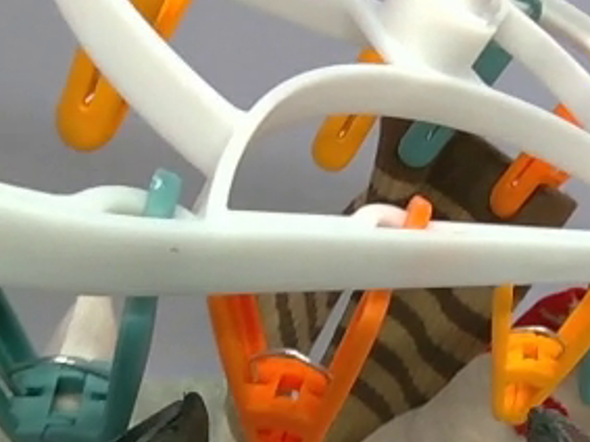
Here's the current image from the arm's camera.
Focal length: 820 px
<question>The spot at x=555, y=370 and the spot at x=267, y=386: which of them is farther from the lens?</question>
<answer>The spot at x=555, y=370</answer>
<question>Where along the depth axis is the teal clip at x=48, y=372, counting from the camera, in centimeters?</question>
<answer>14.6 centimetres</answer>
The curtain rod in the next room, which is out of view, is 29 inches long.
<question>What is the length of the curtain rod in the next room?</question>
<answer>The curtain rod is 29 inches long.</answer>
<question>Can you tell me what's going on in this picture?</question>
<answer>It is a close-up of a white plastic hanging rack with colourful clips attached, with a brown striped item and some other fabric-like things behind it against a greyish backdrop.</answer>
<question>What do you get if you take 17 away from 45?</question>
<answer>It's 28.</answer>
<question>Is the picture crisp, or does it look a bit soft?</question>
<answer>It looks a bit soft, with little fine detail.</answer>
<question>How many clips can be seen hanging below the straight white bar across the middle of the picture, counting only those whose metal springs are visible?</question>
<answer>Three clips with visible springs hang below the bar.</answer>
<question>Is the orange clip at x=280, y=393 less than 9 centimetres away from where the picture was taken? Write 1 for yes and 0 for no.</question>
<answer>0</answer>
